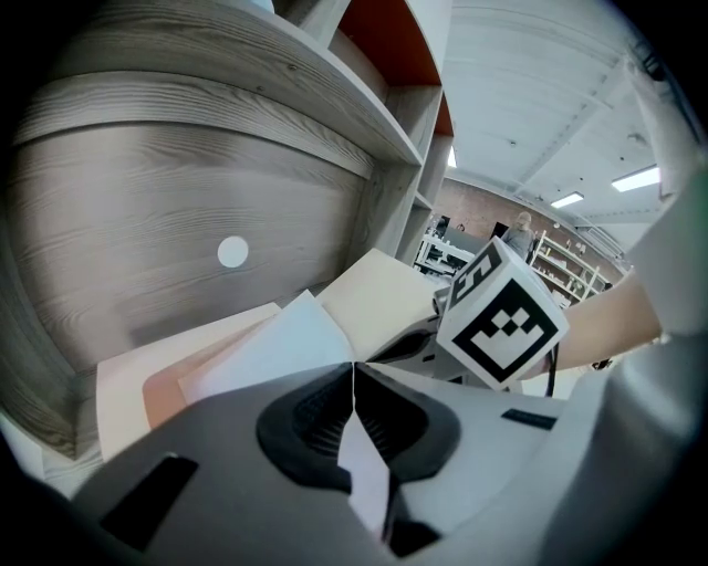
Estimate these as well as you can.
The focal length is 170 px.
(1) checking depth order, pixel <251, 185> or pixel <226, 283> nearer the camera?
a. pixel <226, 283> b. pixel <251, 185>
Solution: b.
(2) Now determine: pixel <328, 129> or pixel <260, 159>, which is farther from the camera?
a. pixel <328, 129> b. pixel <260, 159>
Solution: a.
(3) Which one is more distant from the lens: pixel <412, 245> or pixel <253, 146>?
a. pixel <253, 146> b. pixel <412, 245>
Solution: b.
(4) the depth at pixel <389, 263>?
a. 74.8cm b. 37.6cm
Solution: b.
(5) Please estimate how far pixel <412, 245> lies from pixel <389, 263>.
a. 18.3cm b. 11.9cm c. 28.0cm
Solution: c.
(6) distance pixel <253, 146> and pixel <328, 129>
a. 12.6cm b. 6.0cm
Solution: a.
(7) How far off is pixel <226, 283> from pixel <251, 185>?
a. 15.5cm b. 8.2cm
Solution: a.
